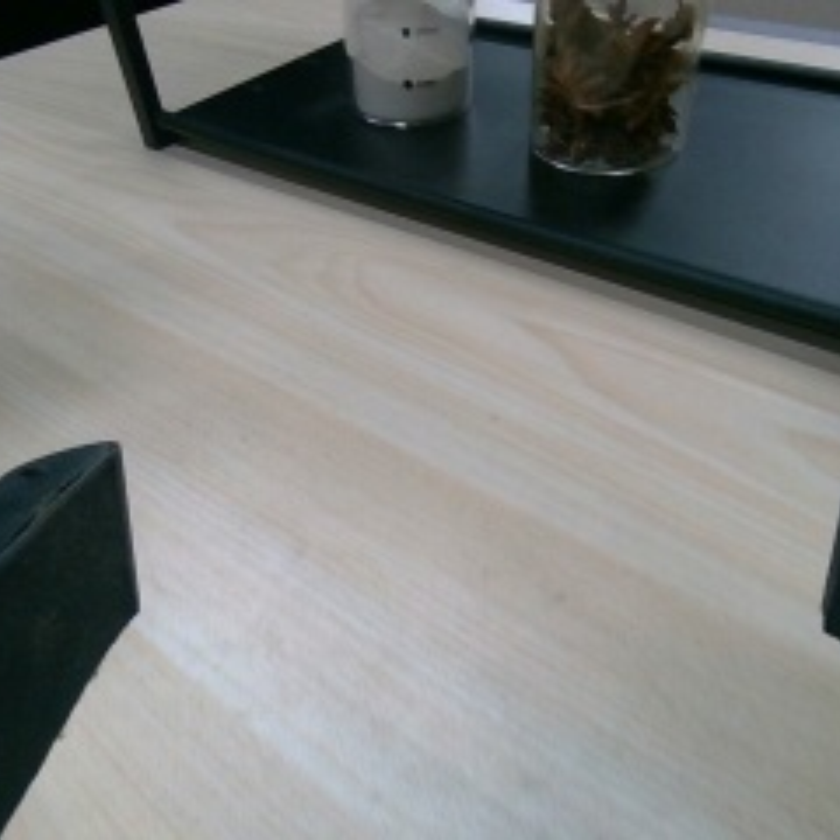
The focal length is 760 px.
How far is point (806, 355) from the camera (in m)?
0.23
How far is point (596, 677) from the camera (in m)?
0.16
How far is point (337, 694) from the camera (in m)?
0.16
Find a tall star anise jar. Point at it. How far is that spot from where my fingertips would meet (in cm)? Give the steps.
Where the fingertips would meet: at (465, 479), depth ≈ 11.2 cm
Tall star anise jar: at (614, 43), depth ≈ 27.5 cm
Ahead = object depth − fingertip depth = 27.5 − 11.2 = 16.3 cm
Right of the fingertips ≈ 6.7 cm
Down from the fingertips ≈ -14.6 cm
Straight-line distance = √(ahead² + right² + down²) = √(16.3² + 6.7² + (-14.6)²) = 22.9 cm
